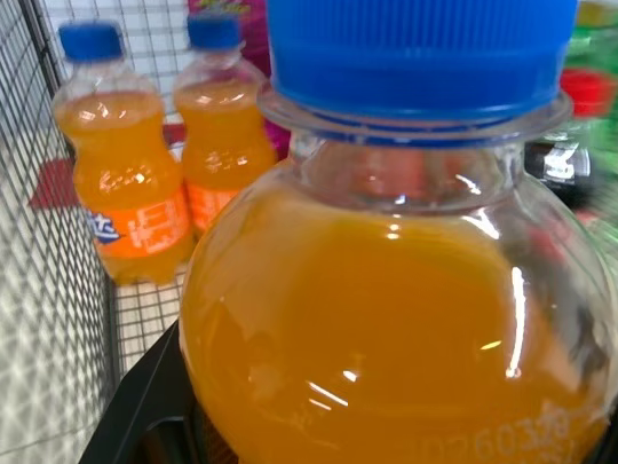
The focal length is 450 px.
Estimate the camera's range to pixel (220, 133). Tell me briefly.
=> Depth: 27.8 centimeters.
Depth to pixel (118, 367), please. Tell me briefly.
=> Somewhere near 26.5 centimeters.
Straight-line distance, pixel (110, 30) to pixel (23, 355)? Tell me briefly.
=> Close to 19.3 centimeters.
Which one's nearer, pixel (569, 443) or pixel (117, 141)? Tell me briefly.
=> Pixel (569, 443), I think.
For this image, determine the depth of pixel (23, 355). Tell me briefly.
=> About 27.1 centimeters.
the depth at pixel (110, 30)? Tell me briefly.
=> 24.2 centimeters from the camera.
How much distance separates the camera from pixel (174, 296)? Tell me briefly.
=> 31.2 centimeters, roughly.
